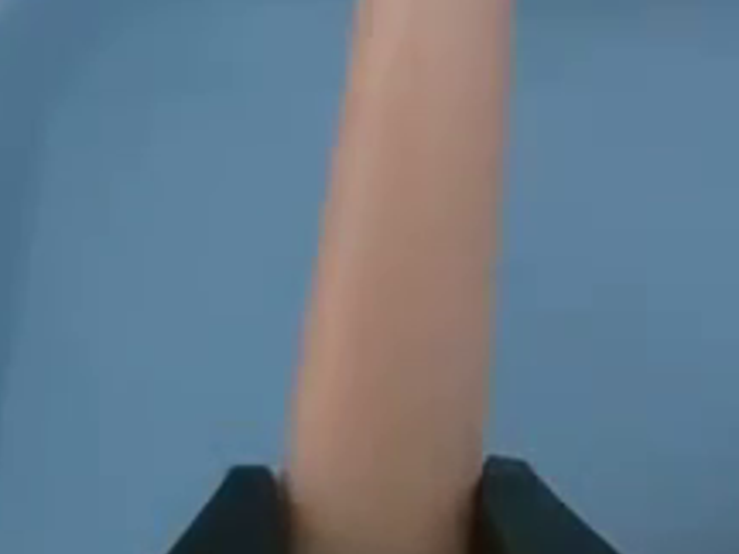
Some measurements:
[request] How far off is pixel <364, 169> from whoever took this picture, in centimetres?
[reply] 10.2 cm
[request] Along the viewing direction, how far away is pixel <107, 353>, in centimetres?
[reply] 25.5 cm
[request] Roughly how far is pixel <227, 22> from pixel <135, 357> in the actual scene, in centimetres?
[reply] 8.0 cm
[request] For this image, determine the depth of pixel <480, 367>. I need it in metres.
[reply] 0.106 m
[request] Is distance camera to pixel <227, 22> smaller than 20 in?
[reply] Yes
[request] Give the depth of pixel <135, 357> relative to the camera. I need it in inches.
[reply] 10.0 in
